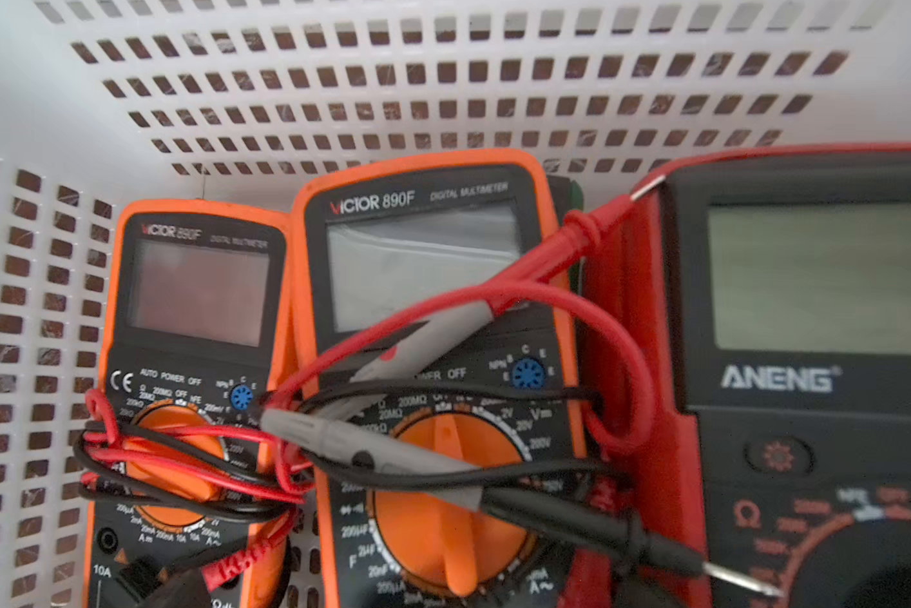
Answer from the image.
If a left-to-right scan line sweeps across the photo, does it pass the gripper after or before the orange multimeter at x=197, y=349?
after
If this photo were flipped horizontally, left to right, would the red-and-black multimeter at x=819, y=285 be on the left or right side of the orange multimeter at x=197, y=349?
left
If the orange multimeter at x=197, y=349 and the red-and-black multimeter at x=819, y=285 swapped places, would the orange multimeter at x=197, y=349 look smaller to the camera afterward?
no
If the gripper was sweeping rightward in the camera view to line up with the red-and-black multimeter at x=819, y=285 and stopped now, which describes its error, overshot or stopped short?
stopped short
